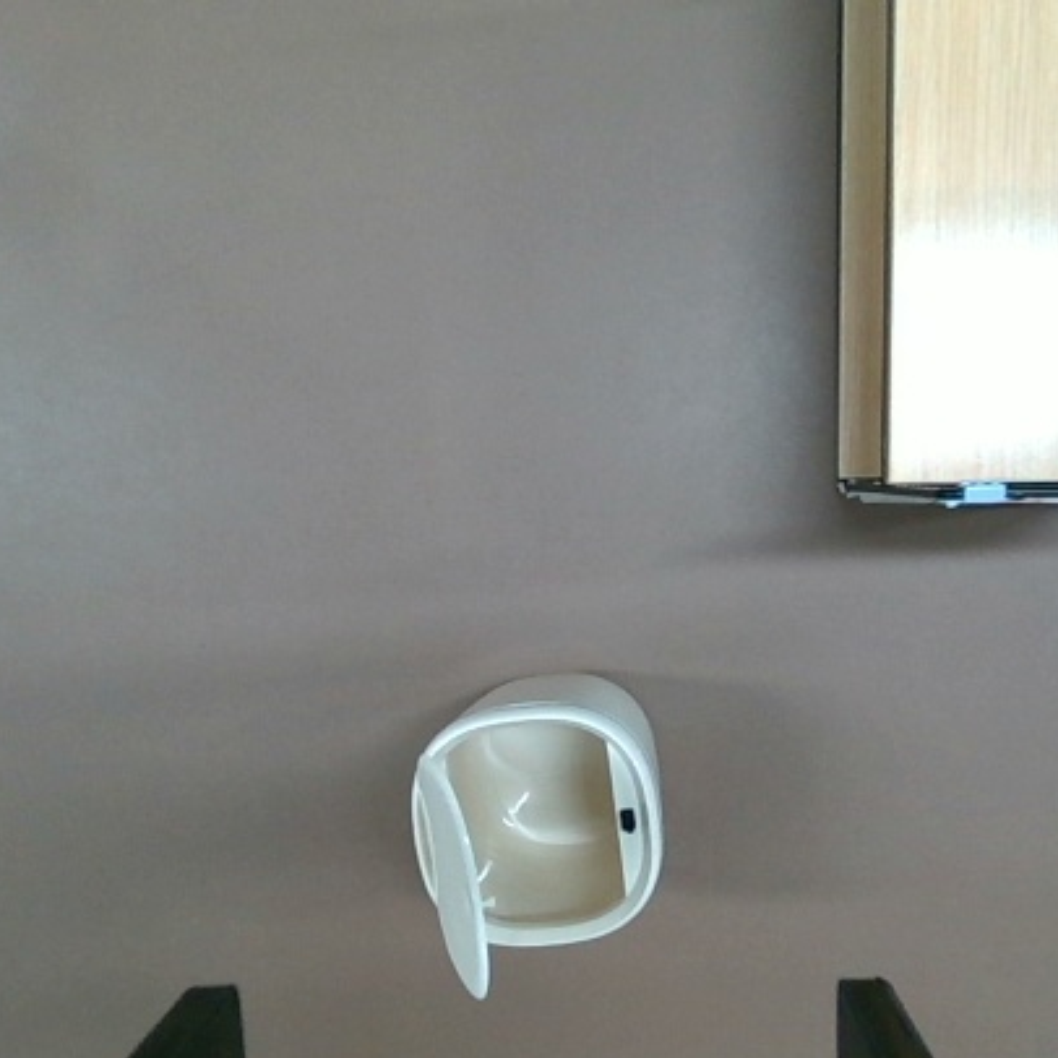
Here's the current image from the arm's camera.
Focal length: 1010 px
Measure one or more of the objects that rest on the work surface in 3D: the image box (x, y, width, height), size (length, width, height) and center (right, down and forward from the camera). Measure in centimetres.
1. white plastic container: [412, 675, 250, 323], [13.0, 12.9, 19.0], [1.0, 15.5, 56.4] cm

